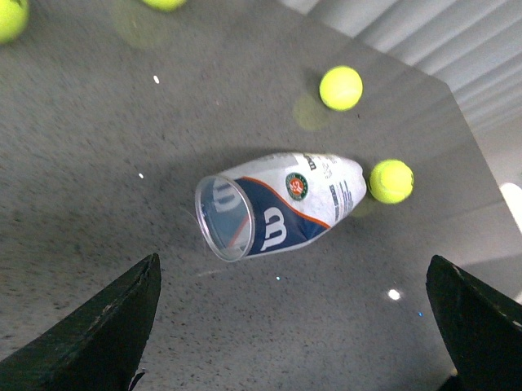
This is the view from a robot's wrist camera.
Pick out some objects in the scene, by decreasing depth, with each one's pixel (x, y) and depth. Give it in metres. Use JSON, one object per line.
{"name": "yellow tennis ball", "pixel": [341, 88], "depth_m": 0.499}
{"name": "yellow tennis ball", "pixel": [391, 181], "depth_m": 0.478}

